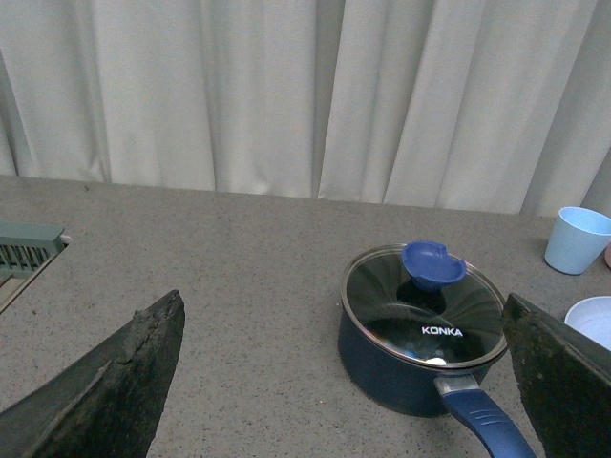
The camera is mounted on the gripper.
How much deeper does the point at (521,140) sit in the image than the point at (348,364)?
25.7cm.

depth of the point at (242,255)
56.4cm.

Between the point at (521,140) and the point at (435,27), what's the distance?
25.3cm.

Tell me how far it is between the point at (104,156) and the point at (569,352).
78.5cm.

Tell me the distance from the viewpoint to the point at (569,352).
7.6cm.

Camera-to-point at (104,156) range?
71.0cm.

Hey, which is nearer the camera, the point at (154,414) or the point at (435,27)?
The point at (154,414).

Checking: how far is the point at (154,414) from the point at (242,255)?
48.3cm.

